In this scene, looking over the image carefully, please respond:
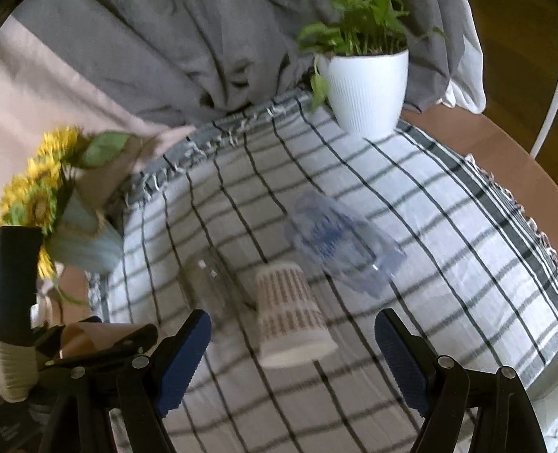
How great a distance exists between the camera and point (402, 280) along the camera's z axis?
0.24 meters

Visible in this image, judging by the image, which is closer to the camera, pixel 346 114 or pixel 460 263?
pixel 460 263

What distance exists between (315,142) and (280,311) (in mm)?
295

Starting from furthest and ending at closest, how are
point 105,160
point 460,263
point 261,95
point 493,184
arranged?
1. point 261,95
2. point 105,160
3. point 493,184
4. point 460,263

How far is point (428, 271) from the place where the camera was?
23.5 cm

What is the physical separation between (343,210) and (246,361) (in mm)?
196

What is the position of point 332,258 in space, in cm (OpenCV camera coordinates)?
(5.0, 3.0, 22.1)

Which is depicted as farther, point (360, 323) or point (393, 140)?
point (393, 140)

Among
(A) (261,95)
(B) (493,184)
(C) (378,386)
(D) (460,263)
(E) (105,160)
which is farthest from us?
(A) (261,95)

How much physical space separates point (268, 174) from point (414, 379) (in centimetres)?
35.2

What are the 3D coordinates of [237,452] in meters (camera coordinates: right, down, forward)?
(-0.053, 0.253, 0.184)

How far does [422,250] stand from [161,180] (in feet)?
1.55

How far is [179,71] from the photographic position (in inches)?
12.99

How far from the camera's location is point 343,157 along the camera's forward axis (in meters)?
0.36

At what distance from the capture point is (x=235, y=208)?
36.4 centimetres

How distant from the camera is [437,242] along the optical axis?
24.6 cm

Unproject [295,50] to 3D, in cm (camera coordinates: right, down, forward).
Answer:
(2.8, -36.3, 40.7)

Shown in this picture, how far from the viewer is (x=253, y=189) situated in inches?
14.77

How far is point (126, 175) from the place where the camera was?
450 millimetres

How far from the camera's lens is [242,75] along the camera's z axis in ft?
1.26

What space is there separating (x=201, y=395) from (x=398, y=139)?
0.47m

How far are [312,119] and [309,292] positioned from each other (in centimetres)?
33.4

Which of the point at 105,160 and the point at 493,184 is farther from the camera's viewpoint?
the point at 105,160
